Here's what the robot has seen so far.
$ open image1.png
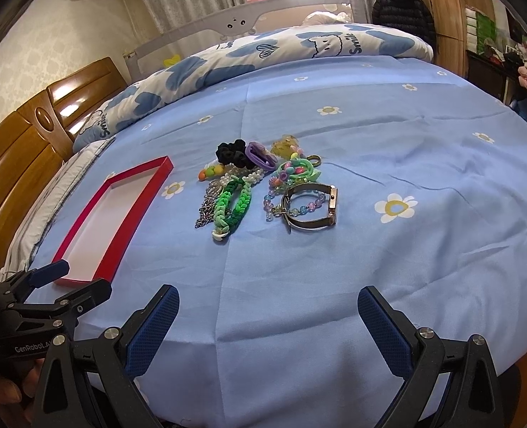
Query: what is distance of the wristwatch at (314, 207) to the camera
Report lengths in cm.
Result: 23.0
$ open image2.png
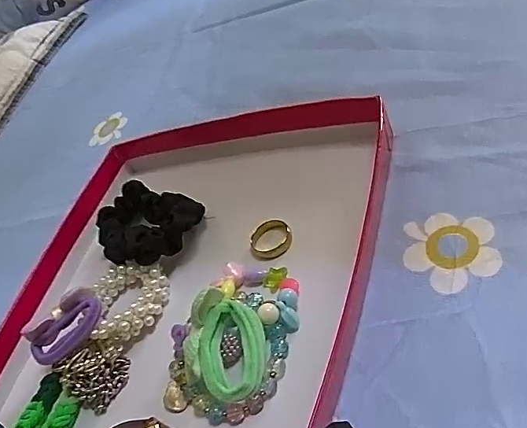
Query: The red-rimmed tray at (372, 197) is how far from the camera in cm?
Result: 22.2
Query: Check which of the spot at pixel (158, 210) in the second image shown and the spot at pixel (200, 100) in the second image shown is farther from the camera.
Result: spot at pixel (200, 100) in the second image shown
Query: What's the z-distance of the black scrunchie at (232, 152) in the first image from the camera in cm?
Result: 30.5
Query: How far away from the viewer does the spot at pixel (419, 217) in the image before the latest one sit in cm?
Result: 16.9
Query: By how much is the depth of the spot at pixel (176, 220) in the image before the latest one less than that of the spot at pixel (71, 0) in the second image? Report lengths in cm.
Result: 54.0
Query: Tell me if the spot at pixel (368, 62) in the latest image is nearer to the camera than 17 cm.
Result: no
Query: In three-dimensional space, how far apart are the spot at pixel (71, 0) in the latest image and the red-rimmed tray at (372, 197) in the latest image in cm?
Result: 83.1
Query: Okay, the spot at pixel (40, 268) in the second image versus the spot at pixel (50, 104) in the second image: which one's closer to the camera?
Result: spot at pixel (40, 268) in the second image
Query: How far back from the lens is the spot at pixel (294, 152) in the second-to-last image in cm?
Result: 27.0
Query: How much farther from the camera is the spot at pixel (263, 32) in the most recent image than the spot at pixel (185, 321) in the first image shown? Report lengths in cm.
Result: 26.1
